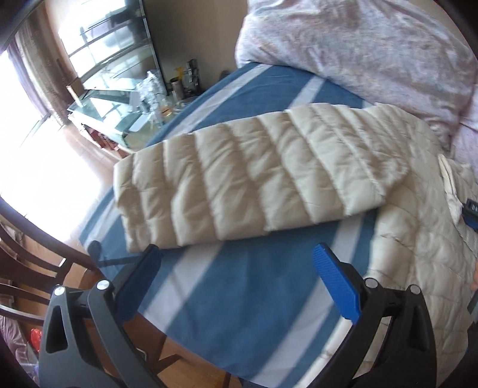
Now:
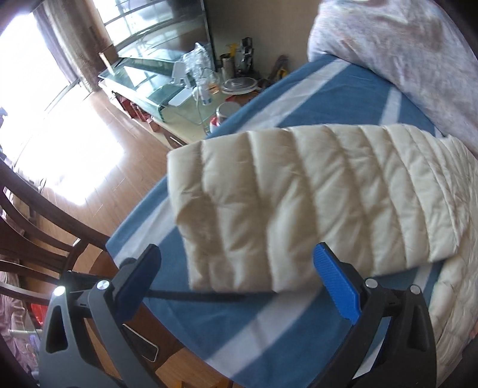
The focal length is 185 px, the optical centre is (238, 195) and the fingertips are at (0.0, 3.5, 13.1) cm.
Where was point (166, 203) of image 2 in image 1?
[115, 199]
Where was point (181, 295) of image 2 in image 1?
[124, 260]
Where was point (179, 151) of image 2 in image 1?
[121, 162]
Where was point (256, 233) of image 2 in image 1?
[163, 205]
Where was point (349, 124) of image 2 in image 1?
[247, 117]
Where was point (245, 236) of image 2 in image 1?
[157, 207]
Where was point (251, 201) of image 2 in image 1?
[160, 185]
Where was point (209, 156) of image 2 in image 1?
[137, 161]
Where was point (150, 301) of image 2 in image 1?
[106, 269]
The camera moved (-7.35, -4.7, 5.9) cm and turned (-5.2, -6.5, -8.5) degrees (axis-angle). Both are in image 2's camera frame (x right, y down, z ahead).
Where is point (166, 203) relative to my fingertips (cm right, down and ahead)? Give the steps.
In image 1: (115, 199)
Lens distortion: too large to triangulate
Depth by eye ≈ 17.8 cm
Right of the camera ≈ -7.4 cm
Down from the camera ≈ 0.8 cm
From the fingertips = (right, down, depth) - fingertips = (-7.4, 0.8, 17.8) - (0.0, 3.5, 13.1) = (-7.4, -2.7, 4.7) cm
Is that point where the fingertips would close? no
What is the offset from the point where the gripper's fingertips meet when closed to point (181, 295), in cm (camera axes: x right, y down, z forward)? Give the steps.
In image 1: (124, 260)
Lens distortion: large, but it has little effect on this depth
Corrected for the turn = (124, 260) rotated by (5.2, 6.5, 8.5) degrees = (147, 224)
Shift in y = 224 - 295 = -71 px
Pixels from centre = 224 - 195 = 29 px
Depth = (focal length * move down - pixels from centre * move ahead) / shift = (185 * (-4.7) - 29 * 5.9) / (-71) = (-869.5 - 171.1) / (-71) = -1040.6 / (-71) = 14.7 cm
Right of the camera ≈ -5.3 cm
Down from the camera ≈ 9.3 cm
From the fingertips = (right, down, depth) - fingertips = (-5.3, 9.3, 14.7) - (0.0, 3.5, 13.1) = (-5.3, 5.8, 1.6) cm
Is that point where the fingertips would close? no
